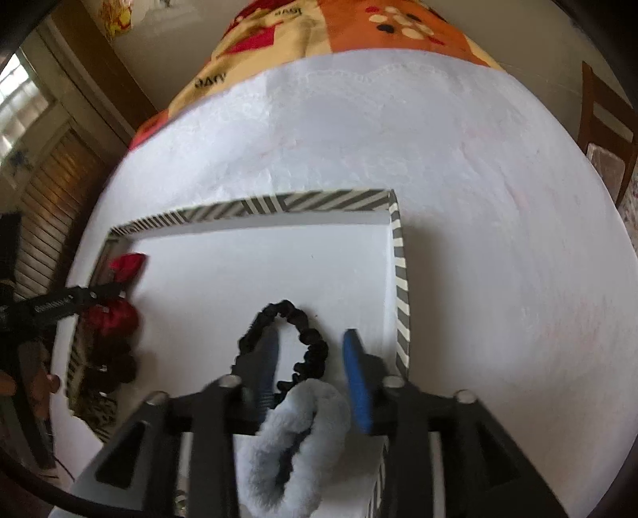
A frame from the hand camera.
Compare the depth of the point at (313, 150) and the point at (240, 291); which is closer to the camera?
the point at (240, 291)
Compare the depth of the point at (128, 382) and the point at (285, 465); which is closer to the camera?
the point at (285, 465)
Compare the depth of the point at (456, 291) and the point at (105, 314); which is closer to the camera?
the point at (456, 291)
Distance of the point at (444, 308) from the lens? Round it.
14 cm
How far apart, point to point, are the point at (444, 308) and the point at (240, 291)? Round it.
15 cm
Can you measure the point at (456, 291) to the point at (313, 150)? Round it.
17 cm
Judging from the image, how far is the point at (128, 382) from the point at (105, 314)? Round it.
7 cm
